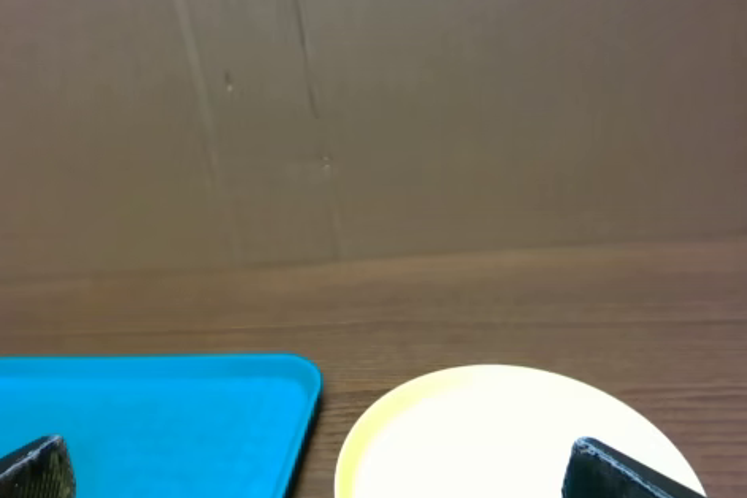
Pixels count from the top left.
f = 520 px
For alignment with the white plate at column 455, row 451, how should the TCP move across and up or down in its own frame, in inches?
You'd move 3.4 inches right and 6.5 inches down.
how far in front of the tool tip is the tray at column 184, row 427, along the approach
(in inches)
Something like 9.8 inches.
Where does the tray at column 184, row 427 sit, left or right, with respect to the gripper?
For the tray at column 184, row 427, it's left.
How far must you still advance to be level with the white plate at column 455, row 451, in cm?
17.8 centimetres or so.
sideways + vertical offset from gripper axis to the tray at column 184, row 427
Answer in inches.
Shift 4.2 inches left and 8.2 inches down.
